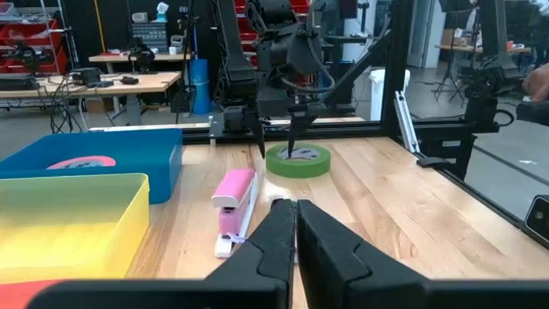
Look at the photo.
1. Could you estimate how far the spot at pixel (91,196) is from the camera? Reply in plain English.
Close to 432 millimeters.
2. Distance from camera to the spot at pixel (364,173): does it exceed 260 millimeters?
Yes.
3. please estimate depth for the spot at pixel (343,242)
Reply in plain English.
It's roughly 73 millimeters from the lens.
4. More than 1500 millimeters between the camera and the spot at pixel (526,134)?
Yes.
